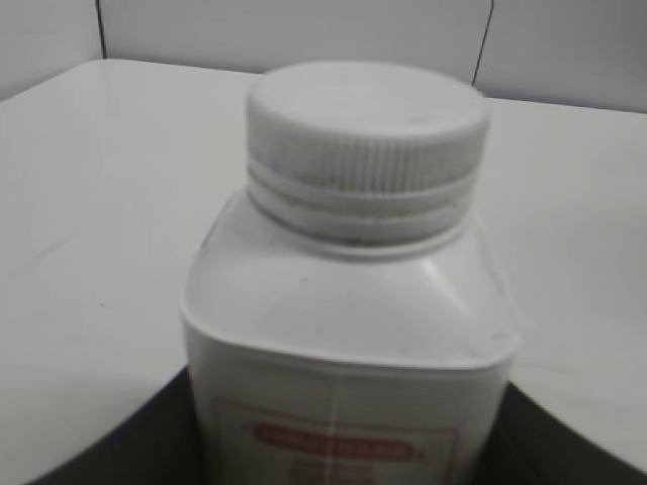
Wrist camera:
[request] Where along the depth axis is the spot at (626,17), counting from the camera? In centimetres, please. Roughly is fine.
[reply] 50 centimetres
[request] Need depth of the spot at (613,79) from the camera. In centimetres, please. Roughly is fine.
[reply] 53 centimetres
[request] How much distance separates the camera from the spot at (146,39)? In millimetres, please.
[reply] 538 millimetres
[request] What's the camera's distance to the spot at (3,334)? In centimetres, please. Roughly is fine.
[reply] 21 centimetres
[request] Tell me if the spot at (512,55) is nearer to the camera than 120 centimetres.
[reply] yes
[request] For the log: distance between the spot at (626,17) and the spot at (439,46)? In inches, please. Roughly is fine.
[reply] 7 inches
